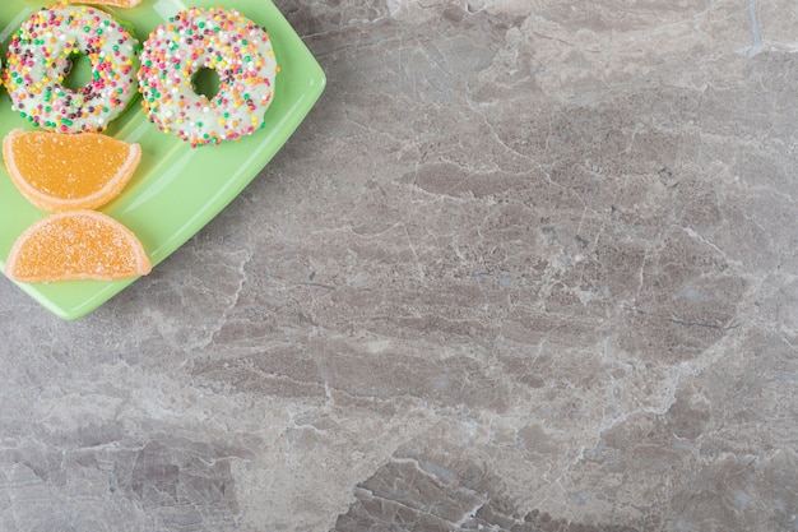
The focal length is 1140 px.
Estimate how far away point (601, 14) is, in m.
0.479
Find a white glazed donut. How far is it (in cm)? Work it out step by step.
Location: (217, 55)
Opposite edges: (144, 109), (270, 42)
Span in pixels = √((270 − 144)² + (109 − 42)²) = 143 px
True span ≈ 5.7 cm
Distance = focal length × true span ÷ span in pixels = 1140 × 5.7 ÷ 143 = 45.4 cm
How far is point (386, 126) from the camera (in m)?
0.482
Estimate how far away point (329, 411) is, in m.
0.488
